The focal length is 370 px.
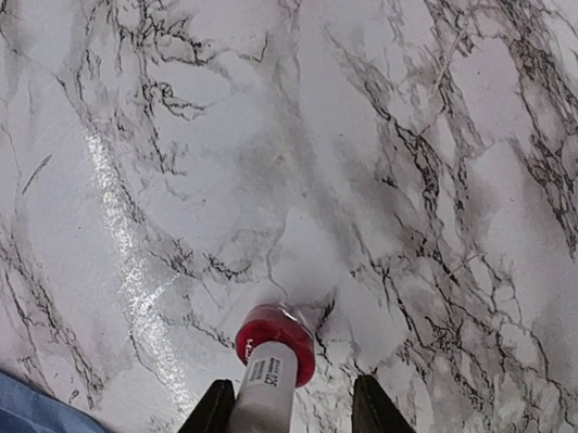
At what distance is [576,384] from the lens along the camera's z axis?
0.160m

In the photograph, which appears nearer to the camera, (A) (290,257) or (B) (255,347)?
(B) (255,347)

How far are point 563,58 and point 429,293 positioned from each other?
15.7cm

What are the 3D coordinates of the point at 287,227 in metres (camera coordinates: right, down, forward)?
(-0.001, 0.005, 0.166)

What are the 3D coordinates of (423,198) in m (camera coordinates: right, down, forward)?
(0.061, -0.008, 0.164)

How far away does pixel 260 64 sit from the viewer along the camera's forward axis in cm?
16.8

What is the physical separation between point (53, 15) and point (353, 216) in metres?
0.209

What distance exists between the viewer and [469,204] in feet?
0.537

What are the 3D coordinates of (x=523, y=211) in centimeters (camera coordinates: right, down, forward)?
(11.7, -0.2, 16.3)

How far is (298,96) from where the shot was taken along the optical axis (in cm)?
16.7

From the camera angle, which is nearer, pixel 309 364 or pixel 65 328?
pixel 309 364

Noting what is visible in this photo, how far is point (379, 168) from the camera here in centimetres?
16.5

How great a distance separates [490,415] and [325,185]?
0.151 metres

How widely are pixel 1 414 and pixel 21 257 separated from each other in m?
0.093

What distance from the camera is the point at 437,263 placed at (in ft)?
0.537

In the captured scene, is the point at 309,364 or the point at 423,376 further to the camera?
the point at 423,376

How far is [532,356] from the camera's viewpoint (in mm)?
161

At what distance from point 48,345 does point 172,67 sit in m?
0.163

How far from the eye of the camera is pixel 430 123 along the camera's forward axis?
6.49 inches

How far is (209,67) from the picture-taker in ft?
0.553

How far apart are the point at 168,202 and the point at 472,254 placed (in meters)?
0.145
